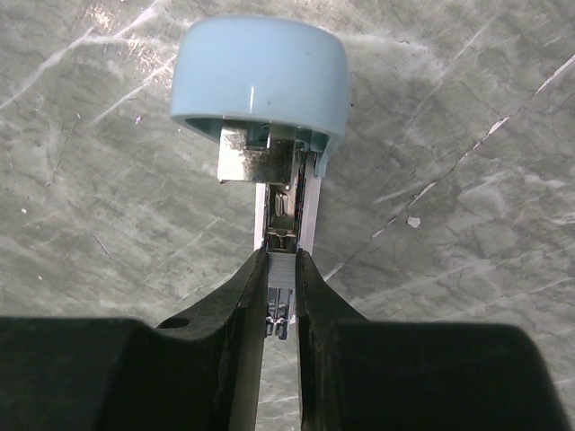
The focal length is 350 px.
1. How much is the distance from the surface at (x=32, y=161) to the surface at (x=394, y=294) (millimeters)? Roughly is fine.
about 203 mm
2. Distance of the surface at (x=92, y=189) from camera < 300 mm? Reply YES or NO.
YES
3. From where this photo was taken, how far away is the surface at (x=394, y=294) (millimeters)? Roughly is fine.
about 196 mm
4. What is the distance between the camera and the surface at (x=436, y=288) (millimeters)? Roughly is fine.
about 192 mm
